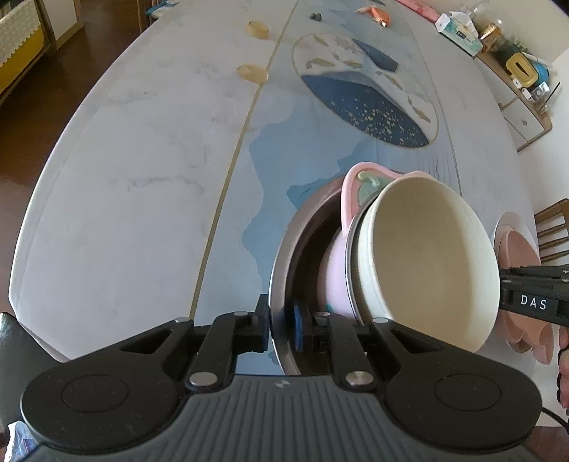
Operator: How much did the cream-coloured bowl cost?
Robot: The photo can't show that.
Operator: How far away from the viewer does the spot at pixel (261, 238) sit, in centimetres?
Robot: Approx. 22.1 cm
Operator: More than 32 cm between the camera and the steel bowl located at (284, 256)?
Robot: No
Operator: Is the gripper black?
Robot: Yes, it's black.
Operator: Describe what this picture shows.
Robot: A black gripper is at a stack of tilted bowls, one cream inside, on a pale mat or tabletop with blue and tan shapes, with various items along the right side.
